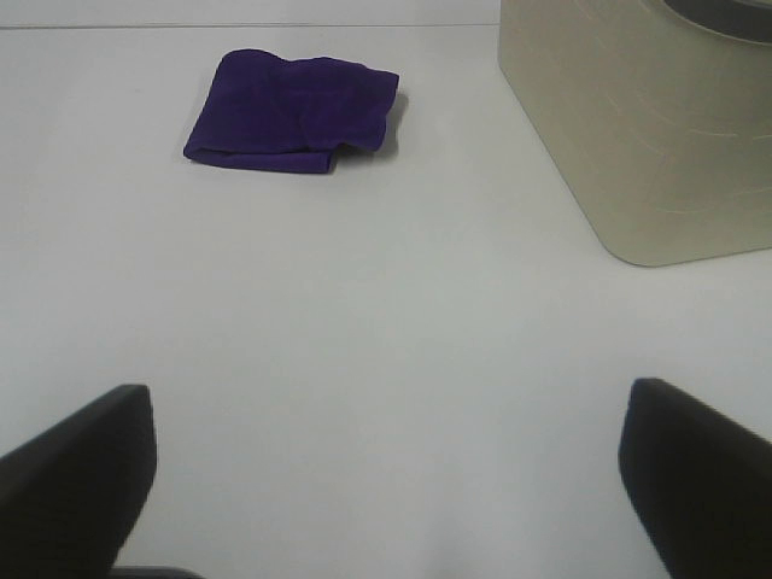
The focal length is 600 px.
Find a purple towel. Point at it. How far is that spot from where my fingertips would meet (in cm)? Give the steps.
Where the fingertips would meet: at (387, 425), depth ≈ 12.0 cm
Purple towel: at (292, 109), depth ≈ 54.3 cm
Forward = object depth - fingertip depth = 54.3 - 12.0 = 42.3 cm
Right of the fingertips ≈ -8.4 cm
Down from the fingertips ≈ -17.5 cm
Distance = √(forward² + right² + down²) = √(42.3² + (-8.4)² + (-17.5)²) = 46.5 cm
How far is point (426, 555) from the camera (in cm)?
32.1
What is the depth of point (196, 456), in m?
0.358
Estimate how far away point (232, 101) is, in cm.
54.9
